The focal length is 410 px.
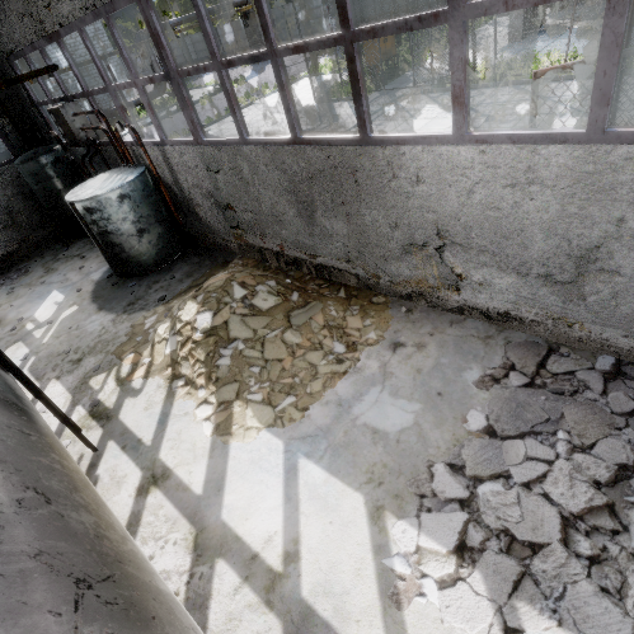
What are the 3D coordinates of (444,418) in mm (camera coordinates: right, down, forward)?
(1551, 1245, 5032)

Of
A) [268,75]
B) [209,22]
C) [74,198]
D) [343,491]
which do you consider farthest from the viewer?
[268,75]

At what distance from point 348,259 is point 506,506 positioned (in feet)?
14.6

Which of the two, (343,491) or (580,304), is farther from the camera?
(580,304)

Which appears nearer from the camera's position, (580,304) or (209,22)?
(580,304)

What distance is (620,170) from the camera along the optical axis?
12.7ft

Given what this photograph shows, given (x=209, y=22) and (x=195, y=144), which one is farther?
(x=195, y=144)

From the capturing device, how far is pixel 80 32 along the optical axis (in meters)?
8.18

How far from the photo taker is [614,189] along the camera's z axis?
4.00 metres

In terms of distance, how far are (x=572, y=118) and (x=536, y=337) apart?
8739 millimetres

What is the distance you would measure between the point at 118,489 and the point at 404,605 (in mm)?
3849

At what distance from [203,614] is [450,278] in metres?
5.05

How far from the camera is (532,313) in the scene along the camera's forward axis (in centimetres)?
545

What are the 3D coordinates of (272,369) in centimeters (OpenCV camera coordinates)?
(-69, 79, 620)

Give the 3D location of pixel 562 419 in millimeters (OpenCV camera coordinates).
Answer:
(2710, 1139, 4583)

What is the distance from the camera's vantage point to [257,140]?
6828 mm

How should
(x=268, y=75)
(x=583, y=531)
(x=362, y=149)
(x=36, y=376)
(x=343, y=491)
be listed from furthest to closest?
1. (x=268, y=75)
2. (x=36, y=376)
3. (x=362, y=149)
4. (x=343, y=491)
5. (x=583, y=531)

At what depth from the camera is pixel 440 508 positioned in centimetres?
423

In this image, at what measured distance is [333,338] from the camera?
6.56 m

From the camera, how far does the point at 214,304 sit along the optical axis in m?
6.81

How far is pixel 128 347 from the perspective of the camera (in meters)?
7.84

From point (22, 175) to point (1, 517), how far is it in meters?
14.9

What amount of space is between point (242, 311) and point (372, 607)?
4.44m
